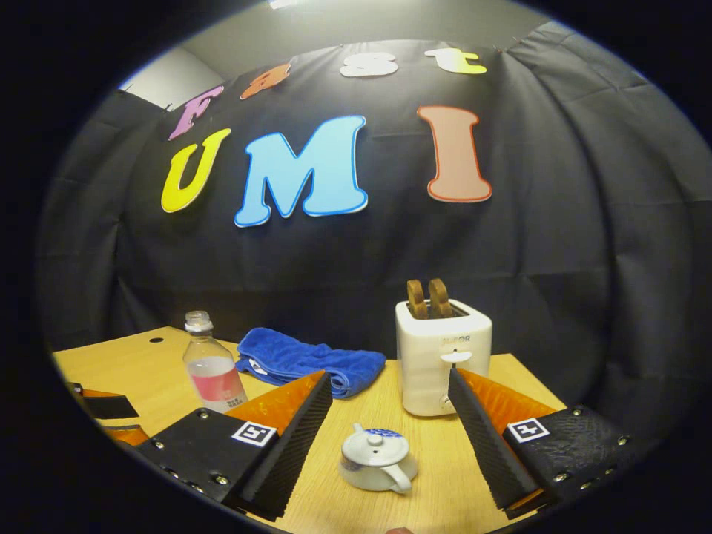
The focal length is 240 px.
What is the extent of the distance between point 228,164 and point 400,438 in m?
0.766

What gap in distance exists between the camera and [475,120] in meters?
0.452

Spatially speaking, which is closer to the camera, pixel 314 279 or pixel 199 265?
pixel 314 279

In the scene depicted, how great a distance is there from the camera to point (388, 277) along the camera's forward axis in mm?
492

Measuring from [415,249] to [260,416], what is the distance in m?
0.451

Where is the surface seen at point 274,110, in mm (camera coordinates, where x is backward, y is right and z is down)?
(-541, -267, -538)

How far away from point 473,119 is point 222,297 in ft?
2.815

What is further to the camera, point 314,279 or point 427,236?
point 314,279

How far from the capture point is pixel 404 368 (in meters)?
0.271

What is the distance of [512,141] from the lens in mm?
433

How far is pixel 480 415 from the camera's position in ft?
0.248

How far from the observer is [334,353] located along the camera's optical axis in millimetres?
475

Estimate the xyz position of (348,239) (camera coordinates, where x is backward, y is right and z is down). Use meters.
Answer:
(-0.498, -0.017, -0.065)

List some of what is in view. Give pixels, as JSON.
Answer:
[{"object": "teapot", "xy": [377, 468]}, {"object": "table", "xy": [431, 489]}]

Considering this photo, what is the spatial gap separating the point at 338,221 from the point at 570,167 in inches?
22.45

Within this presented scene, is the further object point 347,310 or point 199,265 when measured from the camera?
point 199,265

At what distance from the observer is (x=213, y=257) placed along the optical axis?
1.848ft

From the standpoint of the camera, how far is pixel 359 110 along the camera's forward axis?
1.636 ft
